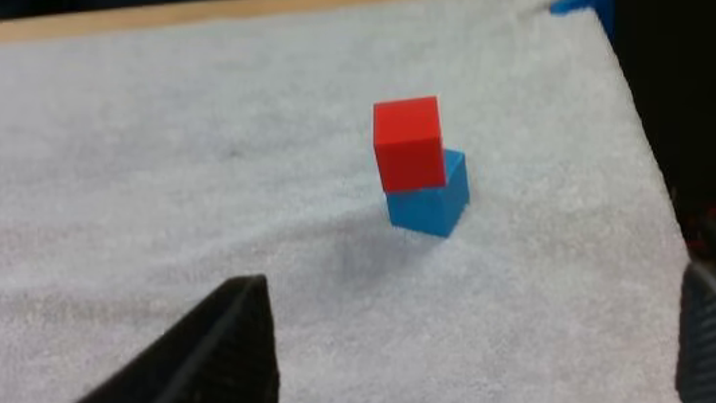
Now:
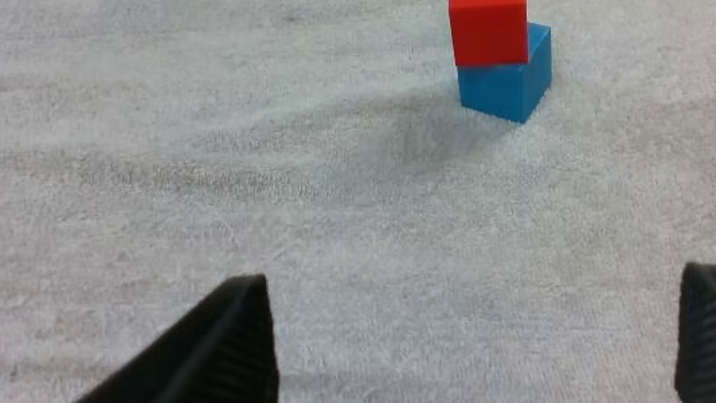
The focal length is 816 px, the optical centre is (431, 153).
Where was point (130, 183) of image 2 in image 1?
[91, 319]
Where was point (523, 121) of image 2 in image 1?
[447, 236]
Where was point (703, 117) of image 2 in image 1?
[600, 222]
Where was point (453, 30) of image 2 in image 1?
[378, 163]
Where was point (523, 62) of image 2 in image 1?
[441, 186]
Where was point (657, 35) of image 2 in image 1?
[558, 151]
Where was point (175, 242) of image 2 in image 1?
hidden
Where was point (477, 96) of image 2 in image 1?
[405, 215]
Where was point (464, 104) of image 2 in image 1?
[393, 223]
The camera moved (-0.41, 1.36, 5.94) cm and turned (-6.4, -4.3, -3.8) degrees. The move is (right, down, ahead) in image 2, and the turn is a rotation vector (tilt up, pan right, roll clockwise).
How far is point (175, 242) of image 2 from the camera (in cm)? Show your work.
Same point in image 1: hidden, so can't triangulate
Depth by eye ≈ 41.2 cm
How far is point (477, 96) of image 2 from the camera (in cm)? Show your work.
Same point in image 1: (405, 215)
Lens distortion: small
With the camera's turn undone = (405, 215) rotated by (6.4, 4.3, 3.8) degrees = (465, 124)
Disparity in y = 124 - 96 = 28 px
Pixels from centre = 124 - 153 = -29 px
Depth = (focal length × move down - pixels from centre × move ahead) / disparity = (816 × 1.36 - (-29) × 5.94) / 28 = (1109.76 - (-172.26)) / 28 = 1282.02 / 28 = 45.8 cm
